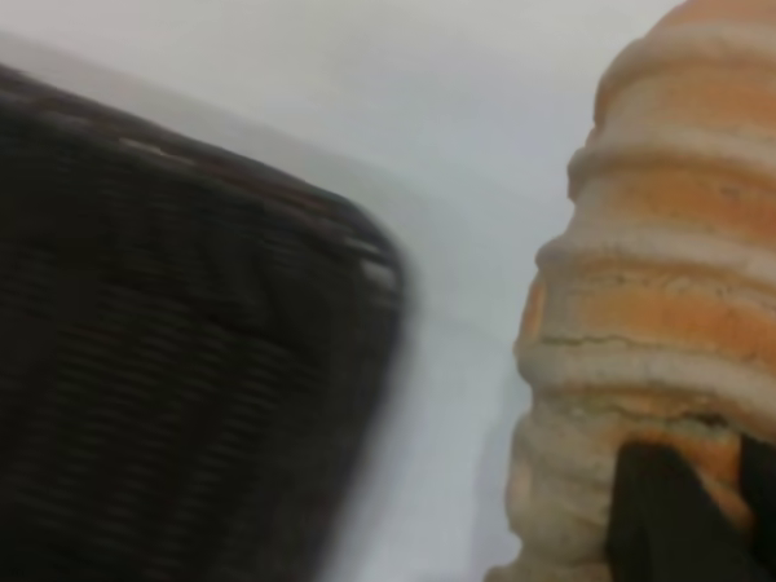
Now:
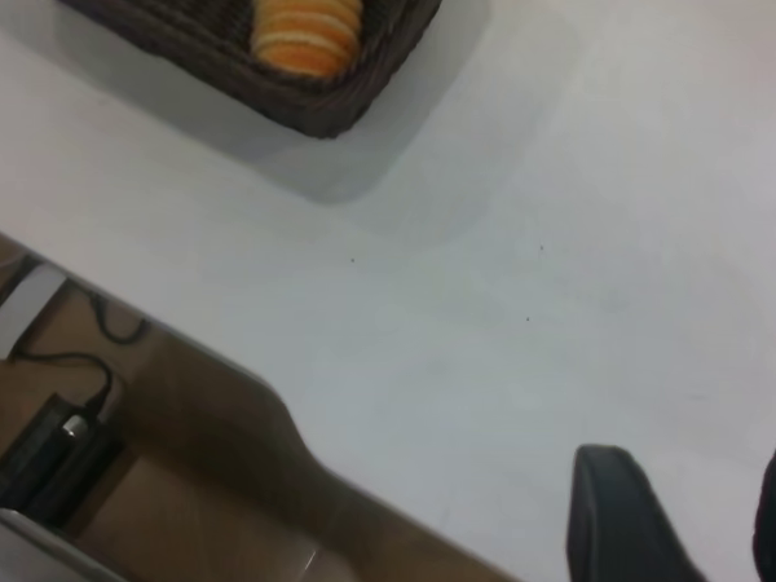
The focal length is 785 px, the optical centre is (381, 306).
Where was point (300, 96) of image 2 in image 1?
out of view
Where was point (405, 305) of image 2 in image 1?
out of view
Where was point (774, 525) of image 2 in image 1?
on the gripper
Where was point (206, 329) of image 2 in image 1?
out of view
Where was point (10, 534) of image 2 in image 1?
out of view
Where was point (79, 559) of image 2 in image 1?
out of view
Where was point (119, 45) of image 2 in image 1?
out of view
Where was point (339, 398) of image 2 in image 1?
out of view
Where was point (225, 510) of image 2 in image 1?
out of view
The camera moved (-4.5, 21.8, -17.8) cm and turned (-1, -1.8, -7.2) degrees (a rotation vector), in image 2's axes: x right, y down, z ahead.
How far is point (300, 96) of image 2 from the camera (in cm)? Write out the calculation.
In image 1: out of view, so can't triangulate
Depth by eye ≈ 37.9 cm
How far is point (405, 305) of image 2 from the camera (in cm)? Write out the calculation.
In image 1: out of view, so can't triangulate
Depth by eye ≈ 44.2 cm
